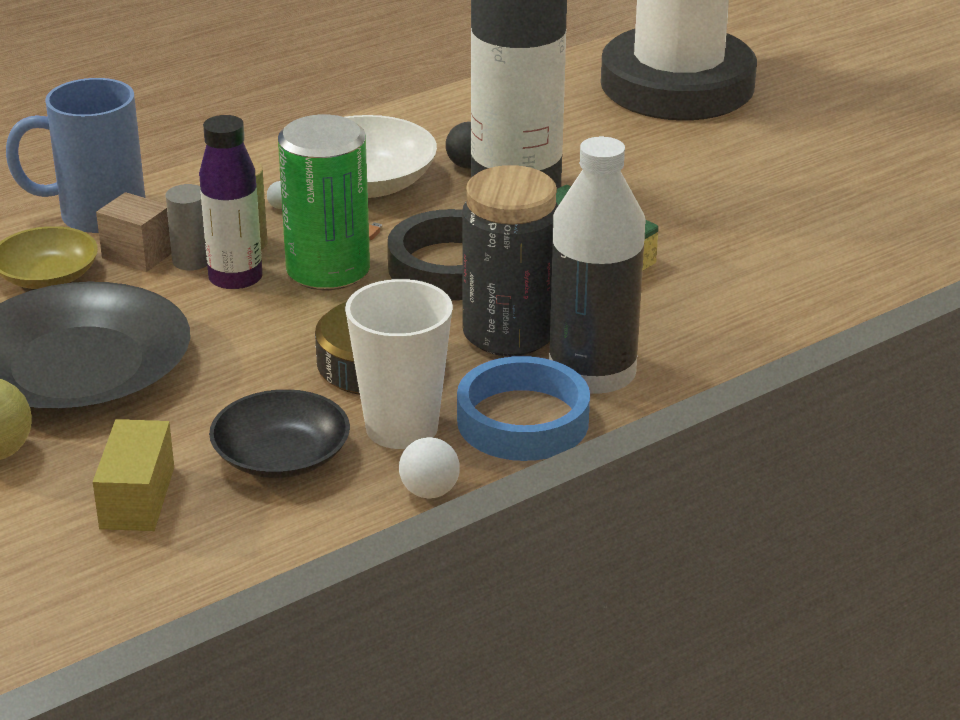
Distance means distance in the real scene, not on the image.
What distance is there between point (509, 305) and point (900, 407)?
1.204ft

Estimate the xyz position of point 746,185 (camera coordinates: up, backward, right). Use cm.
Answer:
(14.8, -159.5, 22.7)

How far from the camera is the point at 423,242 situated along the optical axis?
1.504 meters

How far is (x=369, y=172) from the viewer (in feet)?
5.261

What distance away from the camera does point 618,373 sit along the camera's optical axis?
1332mm

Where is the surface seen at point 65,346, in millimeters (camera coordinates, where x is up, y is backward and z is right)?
(10, -1377, -304)

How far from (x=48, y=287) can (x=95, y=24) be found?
2.862 m

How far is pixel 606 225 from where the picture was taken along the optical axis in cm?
126.6

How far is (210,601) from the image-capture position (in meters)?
1.150

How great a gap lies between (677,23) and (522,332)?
445mm

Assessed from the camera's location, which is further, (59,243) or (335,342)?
(59,243)

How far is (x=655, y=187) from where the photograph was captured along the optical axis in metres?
1.592

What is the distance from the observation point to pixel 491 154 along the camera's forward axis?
1.526 metres

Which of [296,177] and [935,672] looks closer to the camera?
[935,672]

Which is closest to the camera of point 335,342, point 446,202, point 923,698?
point 923,698

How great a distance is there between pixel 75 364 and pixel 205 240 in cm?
15.2

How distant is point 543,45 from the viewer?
1471 millimetres

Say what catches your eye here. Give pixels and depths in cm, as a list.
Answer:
- can (324, 201): 140.3 cm
- bowl (46, 256): 148.4 cm
